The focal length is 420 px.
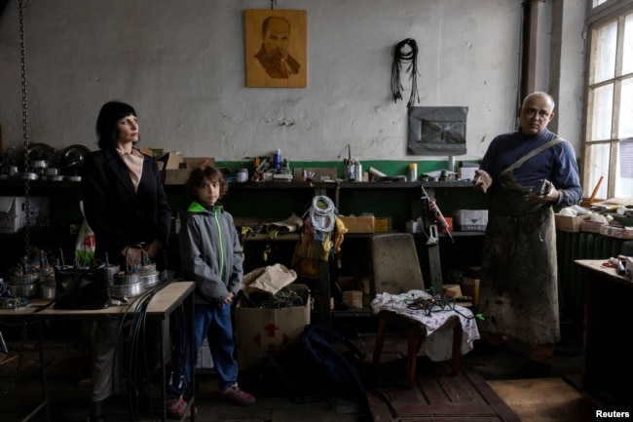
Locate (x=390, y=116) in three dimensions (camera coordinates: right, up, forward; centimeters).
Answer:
(78, 98, 439)

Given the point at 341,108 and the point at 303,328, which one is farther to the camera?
the point at 341,108

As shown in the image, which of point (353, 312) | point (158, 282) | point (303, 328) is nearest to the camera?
point (158, 282)

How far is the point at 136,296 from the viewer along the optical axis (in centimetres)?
204

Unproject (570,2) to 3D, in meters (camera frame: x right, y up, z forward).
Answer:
(2.50, 2.05, 4.15)

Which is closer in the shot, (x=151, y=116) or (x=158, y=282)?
(x=158, y=282)

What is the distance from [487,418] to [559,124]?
3012 millimetres

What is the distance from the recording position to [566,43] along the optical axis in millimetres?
4168

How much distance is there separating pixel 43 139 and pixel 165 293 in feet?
9.99

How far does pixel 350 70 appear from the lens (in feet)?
14.2

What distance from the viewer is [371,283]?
341 cm

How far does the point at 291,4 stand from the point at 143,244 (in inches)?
114

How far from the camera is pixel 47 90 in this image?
418cm

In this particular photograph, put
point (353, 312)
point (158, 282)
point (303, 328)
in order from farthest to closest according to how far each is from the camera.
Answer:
point (353, 312) > point (303, 328) > point (158, 282)

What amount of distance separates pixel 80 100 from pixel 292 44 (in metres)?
2.19

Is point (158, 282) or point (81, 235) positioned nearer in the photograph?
point (158, 282)

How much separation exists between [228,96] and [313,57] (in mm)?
949

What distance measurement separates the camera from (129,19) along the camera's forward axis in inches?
164

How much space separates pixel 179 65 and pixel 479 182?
121 inches

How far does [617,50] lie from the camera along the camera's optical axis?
150 inches

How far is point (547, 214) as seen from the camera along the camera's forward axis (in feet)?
10.2

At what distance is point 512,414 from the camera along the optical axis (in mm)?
2633

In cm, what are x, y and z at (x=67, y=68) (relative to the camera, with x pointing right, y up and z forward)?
(-247, 141, 418)
